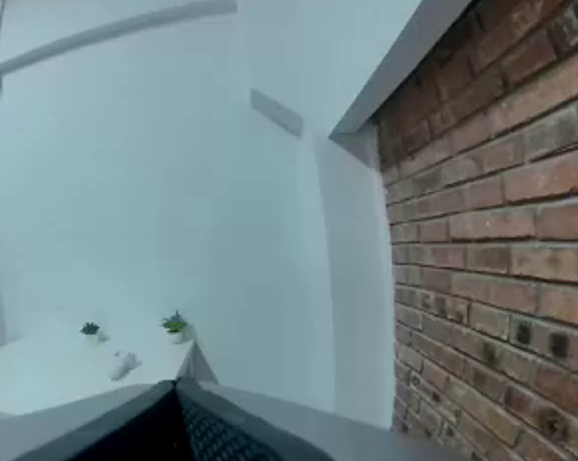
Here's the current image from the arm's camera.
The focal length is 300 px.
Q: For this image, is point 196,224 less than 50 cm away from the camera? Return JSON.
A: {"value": false}
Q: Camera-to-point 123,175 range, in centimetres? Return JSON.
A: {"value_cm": 100.9}
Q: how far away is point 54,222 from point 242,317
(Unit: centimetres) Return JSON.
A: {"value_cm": 85.0}
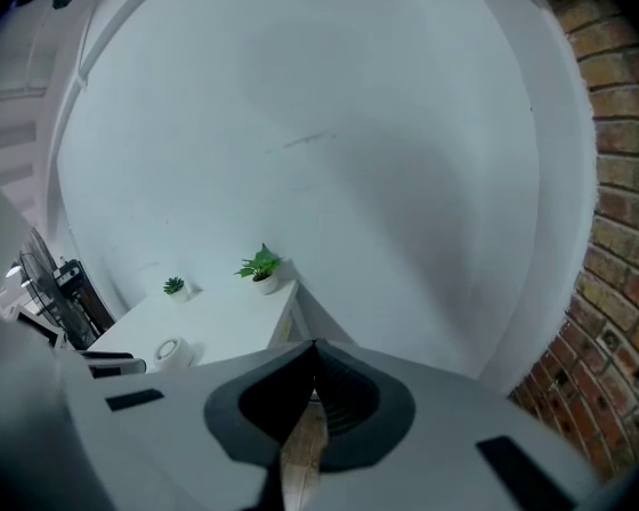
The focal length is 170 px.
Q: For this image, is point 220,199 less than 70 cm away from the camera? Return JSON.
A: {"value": true}
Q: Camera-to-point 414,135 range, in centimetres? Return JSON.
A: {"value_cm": 26.7}
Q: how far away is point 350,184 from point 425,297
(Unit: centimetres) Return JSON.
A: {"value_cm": 33.1}
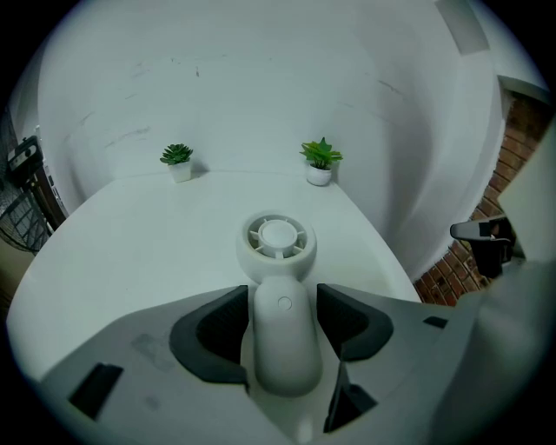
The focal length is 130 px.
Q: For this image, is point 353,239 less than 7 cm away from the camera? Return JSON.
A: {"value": false}
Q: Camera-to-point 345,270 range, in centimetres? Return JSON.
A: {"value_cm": 13.3}
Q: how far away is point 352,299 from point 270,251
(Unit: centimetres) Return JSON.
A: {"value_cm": 6.2}
